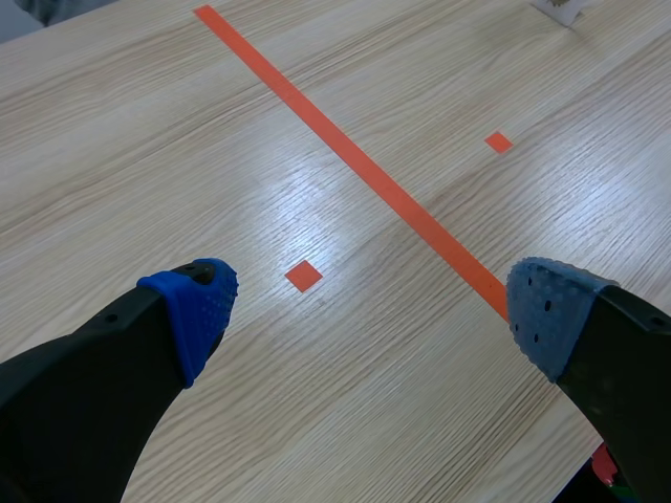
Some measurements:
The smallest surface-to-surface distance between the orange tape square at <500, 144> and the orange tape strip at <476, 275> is 0.093 m.
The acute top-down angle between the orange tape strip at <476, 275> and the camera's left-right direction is 51°.
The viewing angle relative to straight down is 27°.
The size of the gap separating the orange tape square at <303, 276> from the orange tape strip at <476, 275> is 0.081 m.
